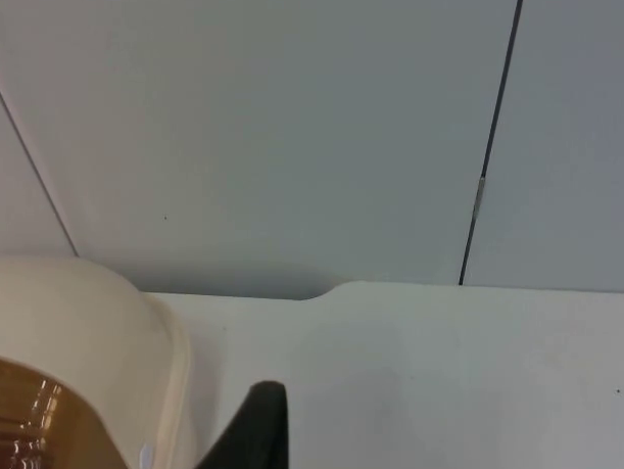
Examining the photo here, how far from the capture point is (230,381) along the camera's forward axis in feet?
1.84

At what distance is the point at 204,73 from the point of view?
463 millimetres

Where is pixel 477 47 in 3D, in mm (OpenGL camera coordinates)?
(111, 125, -423)

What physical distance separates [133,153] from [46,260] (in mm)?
182

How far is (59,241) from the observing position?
24.88 inches

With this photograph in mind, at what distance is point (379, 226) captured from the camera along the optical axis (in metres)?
0.57

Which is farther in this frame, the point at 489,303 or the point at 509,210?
the point at 489,303

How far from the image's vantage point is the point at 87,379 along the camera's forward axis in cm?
31.6

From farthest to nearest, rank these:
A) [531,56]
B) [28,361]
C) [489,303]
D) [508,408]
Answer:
[489,303]
[508,408]
[531,56]
[28,361]

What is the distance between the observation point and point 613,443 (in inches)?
19.77

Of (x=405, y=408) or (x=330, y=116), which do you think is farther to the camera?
(x=405, y=408)

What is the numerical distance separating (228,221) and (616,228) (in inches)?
13.51

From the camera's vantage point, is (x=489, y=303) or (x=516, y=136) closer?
(x=516, y=136)

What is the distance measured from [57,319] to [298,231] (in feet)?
0.95

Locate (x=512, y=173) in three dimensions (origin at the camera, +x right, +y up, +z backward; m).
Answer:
(0.161, 0.049, -0.504)

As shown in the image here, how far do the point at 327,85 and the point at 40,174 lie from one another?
0.28 meters

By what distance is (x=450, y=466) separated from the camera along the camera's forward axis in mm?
496

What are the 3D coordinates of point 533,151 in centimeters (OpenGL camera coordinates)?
(17.1, 6.4, -48.5)

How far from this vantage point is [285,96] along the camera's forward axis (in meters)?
0.47

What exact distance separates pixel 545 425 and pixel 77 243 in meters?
0.47

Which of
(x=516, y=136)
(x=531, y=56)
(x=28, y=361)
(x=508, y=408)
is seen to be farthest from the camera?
(x=508, y=408)

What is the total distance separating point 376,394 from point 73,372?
0.985ft

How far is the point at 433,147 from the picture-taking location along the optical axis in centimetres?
49.2
